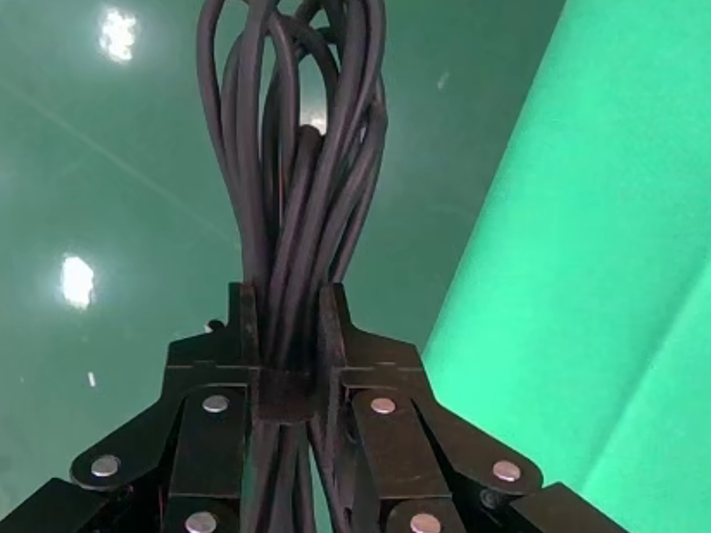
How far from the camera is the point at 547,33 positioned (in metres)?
0.407

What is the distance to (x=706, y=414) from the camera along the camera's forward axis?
15.67 inches

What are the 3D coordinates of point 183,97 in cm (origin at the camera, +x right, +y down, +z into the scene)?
(-13.5, -13.2, 57.9)

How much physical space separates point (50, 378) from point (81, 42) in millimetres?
384

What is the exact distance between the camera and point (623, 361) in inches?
16.39

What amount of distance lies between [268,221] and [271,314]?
0.020 m

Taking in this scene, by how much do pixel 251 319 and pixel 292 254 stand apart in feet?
0.054

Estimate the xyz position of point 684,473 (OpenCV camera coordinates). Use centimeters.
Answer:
(16.7, 10.7, 40.9)

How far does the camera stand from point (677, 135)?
1.253 ft

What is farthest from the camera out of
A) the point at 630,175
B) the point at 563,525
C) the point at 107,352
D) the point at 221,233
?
the point at 107,352

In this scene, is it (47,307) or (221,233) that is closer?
(221,233)

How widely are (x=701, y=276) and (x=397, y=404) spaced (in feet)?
1.009

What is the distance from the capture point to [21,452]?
0.903 metres

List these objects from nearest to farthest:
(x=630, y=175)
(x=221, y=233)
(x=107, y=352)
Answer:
(x=630, y=175) → (x=221, y=233) → (x=107, y=352)

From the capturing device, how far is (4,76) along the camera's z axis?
2.405 ft

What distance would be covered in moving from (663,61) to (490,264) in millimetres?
136

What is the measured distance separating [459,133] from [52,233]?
474mm

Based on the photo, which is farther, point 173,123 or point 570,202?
point 173,123

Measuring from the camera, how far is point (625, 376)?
41.7 cm

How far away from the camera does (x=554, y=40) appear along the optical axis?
1.328 feet

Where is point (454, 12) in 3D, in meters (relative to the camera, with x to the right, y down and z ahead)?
(0.053, -0.140, 0.432)

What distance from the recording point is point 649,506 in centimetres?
42.3

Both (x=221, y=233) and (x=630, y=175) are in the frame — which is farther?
(x=221, y=233)
